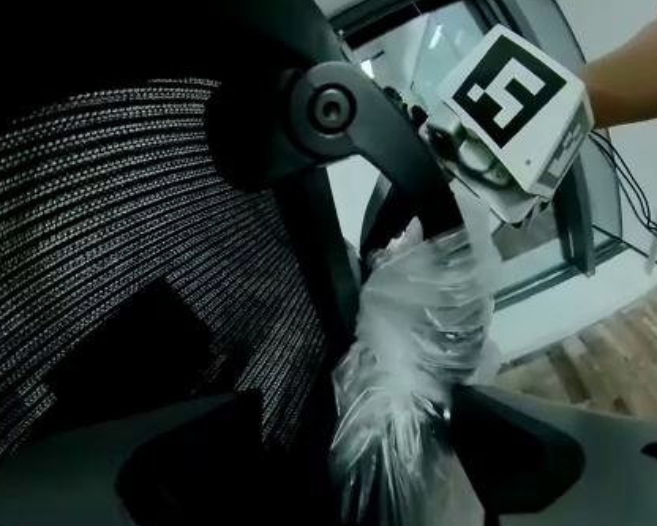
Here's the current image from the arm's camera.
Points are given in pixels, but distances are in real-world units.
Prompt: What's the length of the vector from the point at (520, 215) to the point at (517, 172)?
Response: 1.4 in

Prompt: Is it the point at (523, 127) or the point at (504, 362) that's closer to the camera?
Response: The point at (523, 127)

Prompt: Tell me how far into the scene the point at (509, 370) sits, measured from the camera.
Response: 35.1 in

